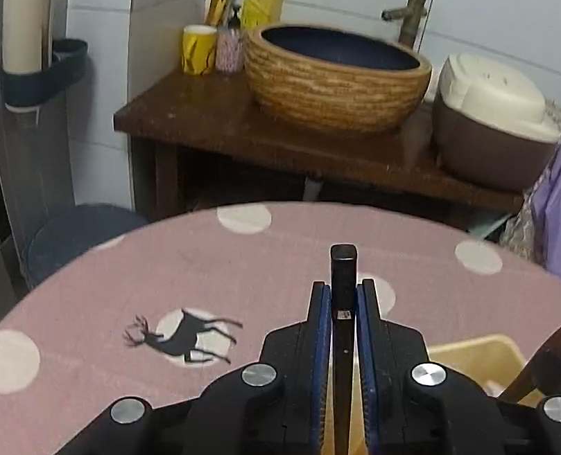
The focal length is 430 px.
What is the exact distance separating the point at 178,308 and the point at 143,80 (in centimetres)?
59.9

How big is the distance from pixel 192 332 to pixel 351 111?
47.9cm

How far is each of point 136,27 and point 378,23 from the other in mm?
604

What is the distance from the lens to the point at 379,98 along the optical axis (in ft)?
2.278

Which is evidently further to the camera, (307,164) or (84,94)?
(84,94)

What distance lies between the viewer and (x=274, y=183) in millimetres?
1003

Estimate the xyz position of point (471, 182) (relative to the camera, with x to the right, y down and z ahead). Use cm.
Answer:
(33.7, -7.6, 69.5)

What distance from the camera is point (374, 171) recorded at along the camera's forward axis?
2.334 feet

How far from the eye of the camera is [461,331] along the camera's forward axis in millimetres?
425

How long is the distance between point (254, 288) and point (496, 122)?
1.501ft

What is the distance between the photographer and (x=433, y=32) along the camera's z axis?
3.153 ft

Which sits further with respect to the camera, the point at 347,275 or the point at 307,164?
the point at 307,164

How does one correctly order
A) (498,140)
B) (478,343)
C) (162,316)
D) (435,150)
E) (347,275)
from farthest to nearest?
(435,150) > (498,140) > (162,316) > (478,343) > (347,275)

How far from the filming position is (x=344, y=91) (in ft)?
2.220

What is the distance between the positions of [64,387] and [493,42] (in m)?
1.152

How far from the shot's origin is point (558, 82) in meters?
0.955

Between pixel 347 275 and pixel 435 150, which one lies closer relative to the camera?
pixel 347 275

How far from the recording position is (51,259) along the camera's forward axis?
2.540ft

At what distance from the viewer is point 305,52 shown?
919 millimetres

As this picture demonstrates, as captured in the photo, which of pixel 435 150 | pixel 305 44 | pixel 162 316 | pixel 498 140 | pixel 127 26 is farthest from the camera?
pixel 305 44

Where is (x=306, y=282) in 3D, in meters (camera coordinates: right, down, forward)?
(0.027, 0.060, 0.467)

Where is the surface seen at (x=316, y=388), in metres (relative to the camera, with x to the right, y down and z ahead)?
(0.006, 0.032, 0.080)

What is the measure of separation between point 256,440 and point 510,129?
669 millimetres
